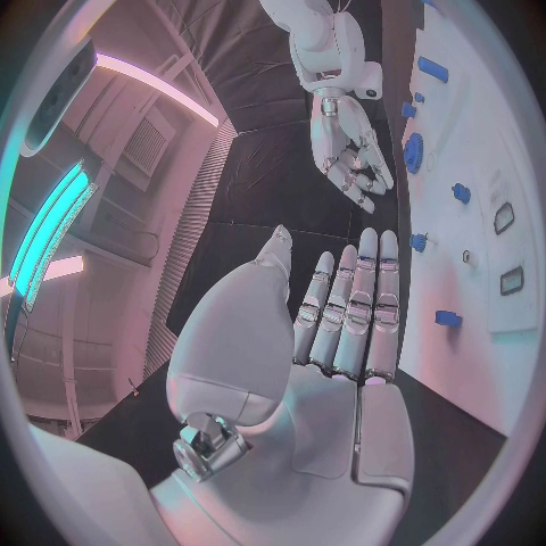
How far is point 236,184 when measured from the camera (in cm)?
104.9

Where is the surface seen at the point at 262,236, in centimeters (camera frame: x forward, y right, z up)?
(87.9, -8.2, 18.4)

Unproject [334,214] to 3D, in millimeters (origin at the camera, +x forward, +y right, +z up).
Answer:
(740, 306, 255)

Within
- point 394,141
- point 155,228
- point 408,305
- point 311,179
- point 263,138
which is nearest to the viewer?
point 408,305

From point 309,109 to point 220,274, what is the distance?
1.18 m

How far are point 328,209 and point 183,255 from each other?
1.29 meters

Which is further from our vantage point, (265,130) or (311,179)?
(265,130)

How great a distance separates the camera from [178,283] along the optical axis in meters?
1.29

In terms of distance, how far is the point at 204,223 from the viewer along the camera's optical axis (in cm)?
124.8

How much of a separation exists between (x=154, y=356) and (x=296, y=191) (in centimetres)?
193.5

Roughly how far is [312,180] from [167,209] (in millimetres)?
1698

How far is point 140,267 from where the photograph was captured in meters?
1.53

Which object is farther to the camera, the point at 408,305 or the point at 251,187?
the point at 251,187

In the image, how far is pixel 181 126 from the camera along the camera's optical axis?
160.9 centimetres

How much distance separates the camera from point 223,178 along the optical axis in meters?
1.13

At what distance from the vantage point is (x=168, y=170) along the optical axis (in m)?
1.59

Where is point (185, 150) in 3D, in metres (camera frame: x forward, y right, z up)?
(1.581, -1.200, 1.331)

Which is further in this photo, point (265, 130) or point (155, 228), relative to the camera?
point (155, 228)

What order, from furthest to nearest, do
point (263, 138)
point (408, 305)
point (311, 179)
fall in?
point (263, 138)
point (311, 179)
point (408, 305)

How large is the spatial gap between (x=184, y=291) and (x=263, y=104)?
1368 millimetres

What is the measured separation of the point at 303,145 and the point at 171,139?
6.549 ft

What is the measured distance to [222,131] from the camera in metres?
1.44

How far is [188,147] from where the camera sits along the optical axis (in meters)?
1.58
